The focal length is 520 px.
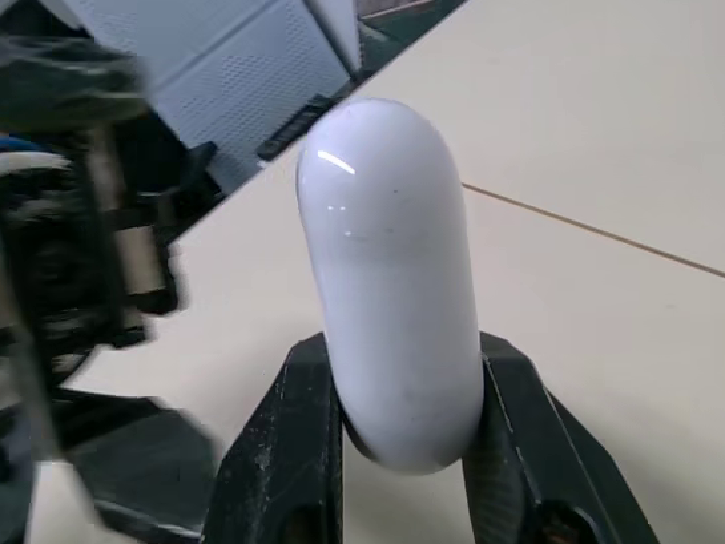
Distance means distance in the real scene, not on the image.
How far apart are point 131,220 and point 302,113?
2.892 feet

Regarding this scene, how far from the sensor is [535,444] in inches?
2.43

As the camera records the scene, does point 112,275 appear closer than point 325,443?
No

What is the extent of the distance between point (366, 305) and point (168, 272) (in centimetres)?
10.3

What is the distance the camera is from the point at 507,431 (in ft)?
0.209

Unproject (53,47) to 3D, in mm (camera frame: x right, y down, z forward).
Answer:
(-77, -56, 128)

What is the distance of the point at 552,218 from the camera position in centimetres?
30.5

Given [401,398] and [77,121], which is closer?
[401,398]

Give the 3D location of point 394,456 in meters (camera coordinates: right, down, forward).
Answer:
(0.004, 0.025, 0.069)

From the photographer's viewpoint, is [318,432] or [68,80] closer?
[318,432]

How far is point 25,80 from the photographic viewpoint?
0.121 m

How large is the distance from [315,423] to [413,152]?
0.120 ft

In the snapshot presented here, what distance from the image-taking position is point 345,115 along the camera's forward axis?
0.228ft

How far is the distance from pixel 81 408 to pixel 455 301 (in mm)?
115

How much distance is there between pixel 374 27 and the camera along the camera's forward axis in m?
0.973

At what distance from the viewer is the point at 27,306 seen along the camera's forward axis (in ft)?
0.452

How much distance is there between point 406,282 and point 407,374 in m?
0.012

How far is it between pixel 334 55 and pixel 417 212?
1058 mm

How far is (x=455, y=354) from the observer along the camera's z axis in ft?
0.223

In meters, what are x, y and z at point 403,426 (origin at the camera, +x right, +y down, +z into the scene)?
(0.005, 0.020, 0.067)

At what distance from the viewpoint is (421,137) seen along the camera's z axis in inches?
2.68
